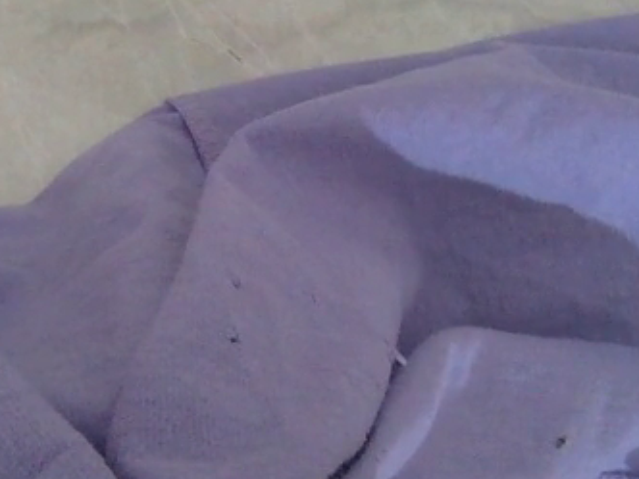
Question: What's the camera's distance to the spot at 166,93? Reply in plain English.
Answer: The range from the camera to the spot at 166,93 is 0.207 meters.

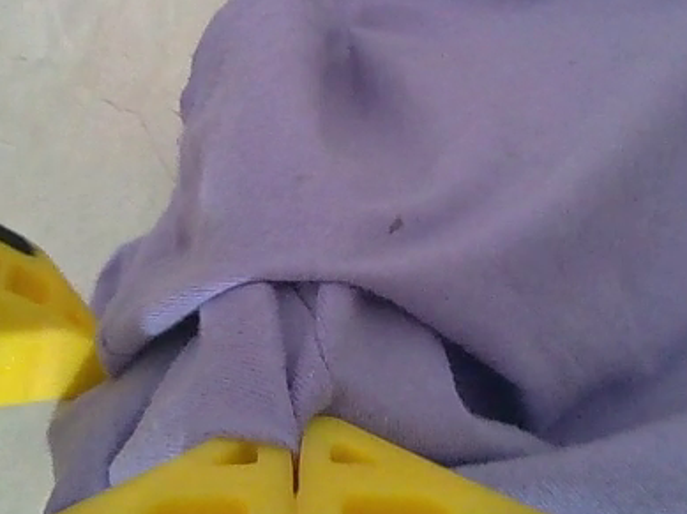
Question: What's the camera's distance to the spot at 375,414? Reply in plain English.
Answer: The range from the camera to the spot at 375,414 is 0.105 meters.

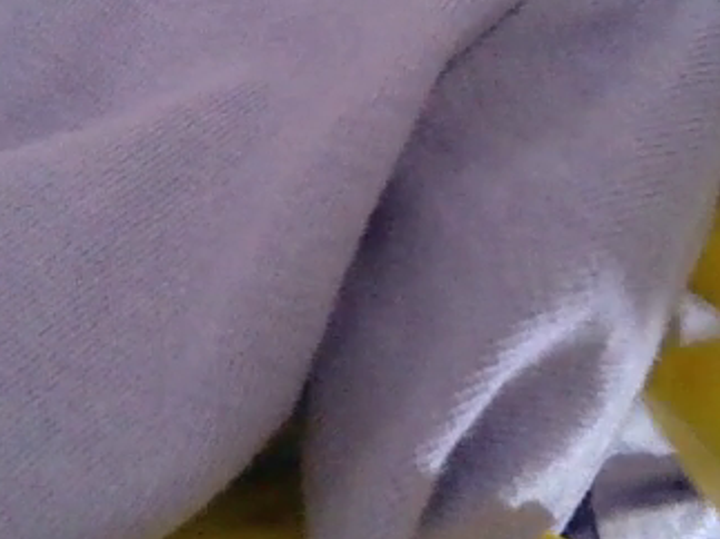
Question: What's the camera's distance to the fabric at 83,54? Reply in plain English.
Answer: The range from the camera to the fabric at 83,54 is 0.090 meters.

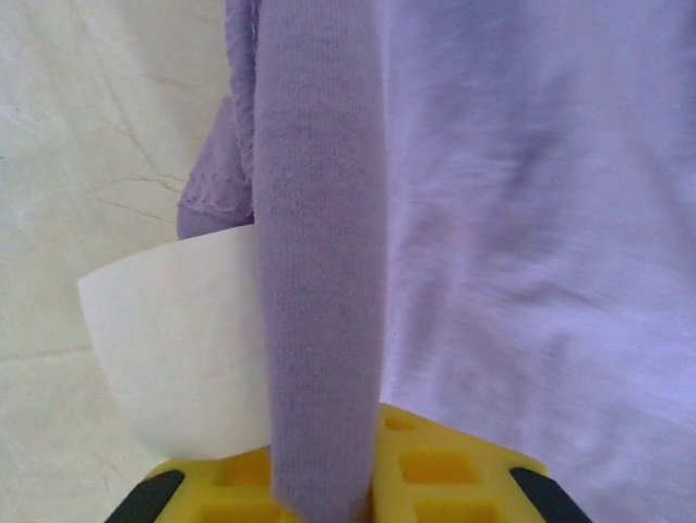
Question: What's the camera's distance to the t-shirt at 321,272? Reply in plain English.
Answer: The range from the camera to the t-shirt at 321,272 is 0.054 meters.

